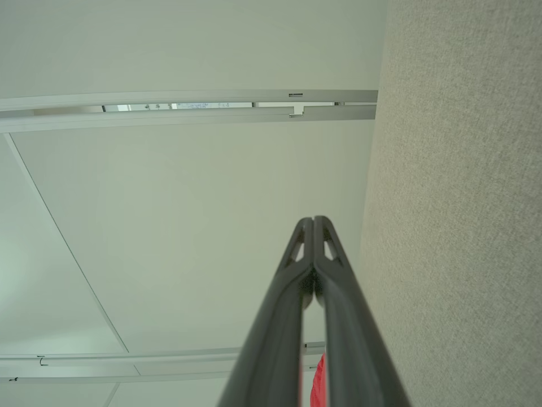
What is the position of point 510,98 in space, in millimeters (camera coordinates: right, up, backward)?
(140, 62, -143)

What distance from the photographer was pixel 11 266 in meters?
1.005

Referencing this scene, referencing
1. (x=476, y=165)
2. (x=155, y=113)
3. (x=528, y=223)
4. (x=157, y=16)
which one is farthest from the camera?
(x=155, y=113)

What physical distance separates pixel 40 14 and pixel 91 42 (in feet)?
0.393

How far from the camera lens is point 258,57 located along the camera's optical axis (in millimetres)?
671

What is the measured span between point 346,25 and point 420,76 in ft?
1.554

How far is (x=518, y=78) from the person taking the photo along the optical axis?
5.40 inches

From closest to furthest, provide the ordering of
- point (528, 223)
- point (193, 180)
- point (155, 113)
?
point (528, 223)
point (155, 113)
point (193, 180)

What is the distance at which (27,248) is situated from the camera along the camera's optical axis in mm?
965

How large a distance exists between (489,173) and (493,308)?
90mm

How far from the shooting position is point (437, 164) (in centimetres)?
22.1

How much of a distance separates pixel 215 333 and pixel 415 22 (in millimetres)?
1213

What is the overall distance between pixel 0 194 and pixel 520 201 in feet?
3.901

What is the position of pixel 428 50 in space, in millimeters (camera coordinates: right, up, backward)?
(141, 138, -231)

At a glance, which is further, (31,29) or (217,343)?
(217,343)

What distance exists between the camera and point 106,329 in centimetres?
114.7

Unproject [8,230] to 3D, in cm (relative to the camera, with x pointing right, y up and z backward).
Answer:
(-82.1, -8.4, -93.4)

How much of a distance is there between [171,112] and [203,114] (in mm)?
80

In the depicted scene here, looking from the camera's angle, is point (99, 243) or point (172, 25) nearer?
point (172, 25)

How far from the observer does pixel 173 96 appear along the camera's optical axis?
726mm

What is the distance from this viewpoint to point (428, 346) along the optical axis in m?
0.251

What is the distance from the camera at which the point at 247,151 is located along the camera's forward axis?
0.786 m

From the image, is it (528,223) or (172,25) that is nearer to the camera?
(528,223)
